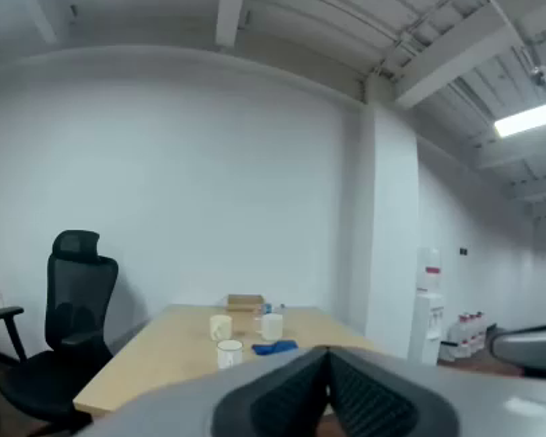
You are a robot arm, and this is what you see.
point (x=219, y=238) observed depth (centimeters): 125
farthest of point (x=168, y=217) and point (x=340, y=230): point (x=340, y=230)
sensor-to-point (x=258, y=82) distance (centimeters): 146
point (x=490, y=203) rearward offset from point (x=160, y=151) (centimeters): 72
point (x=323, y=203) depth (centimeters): 142
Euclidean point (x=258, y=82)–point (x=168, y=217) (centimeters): 116
